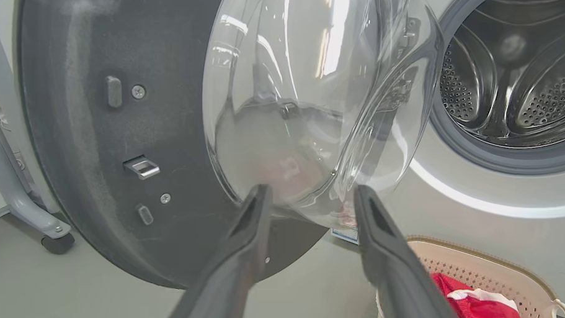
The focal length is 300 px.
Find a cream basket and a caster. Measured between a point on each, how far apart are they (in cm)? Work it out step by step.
Cream basket: pixel (484, 272), depth ~ 55.3 cm
Caster: pixel (57, 246), depth ~ 67.8 cm
Difference across the image ~ 90.4 cm
Depth difference = 67.8 - 55.3 = 12.5 cm
Distance = sqrt(difference across the image**2 + depth difference**2) = sqrt(90.4**2 + 12.5**2) = 91.3 cm
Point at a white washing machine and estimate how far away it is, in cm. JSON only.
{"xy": [559, 177], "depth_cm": 47.8}
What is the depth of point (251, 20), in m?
0.190
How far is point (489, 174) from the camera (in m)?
0.525
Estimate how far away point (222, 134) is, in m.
0.211
